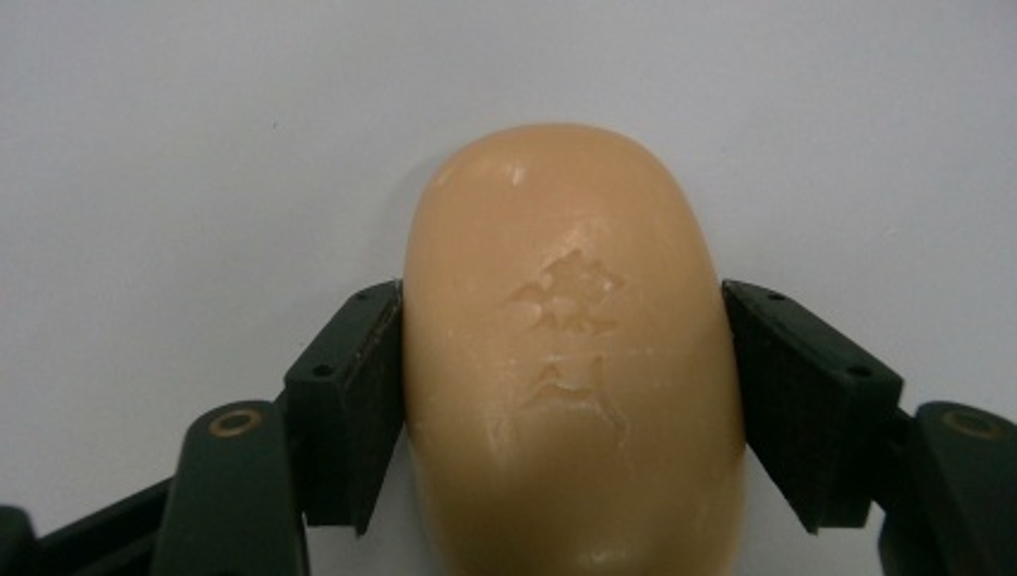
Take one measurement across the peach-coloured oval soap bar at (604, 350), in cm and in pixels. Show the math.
True span ≈ 5.4 cm
Endpoints: (406, 350), (732, 350)
Apparent span = 732 - 406 = 326 px
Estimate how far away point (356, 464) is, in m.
0.070
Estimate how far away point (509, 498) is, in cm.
7.4
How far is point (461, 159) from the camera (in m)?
0.093
